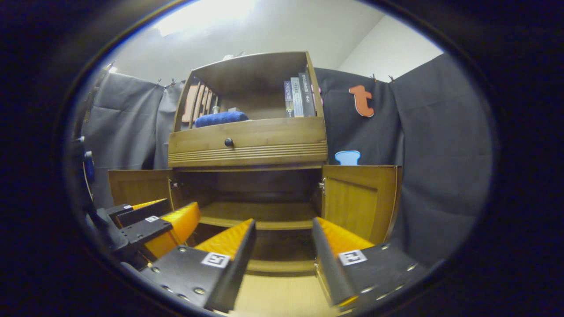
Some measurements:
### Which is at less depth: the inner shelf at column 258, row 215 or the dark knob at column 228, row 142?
The dark knob

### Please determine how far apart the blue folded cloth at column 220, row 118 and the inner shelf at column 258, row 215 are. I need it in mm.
431 mm

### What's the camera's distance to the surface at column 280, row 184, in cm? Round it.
70 cm

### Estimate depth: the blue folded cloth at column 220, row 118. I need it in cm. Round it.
42 cm

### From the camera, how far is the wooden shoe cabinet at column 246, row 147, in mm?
394 mm

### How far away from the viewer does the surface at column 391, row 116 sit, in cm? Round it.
77 cm

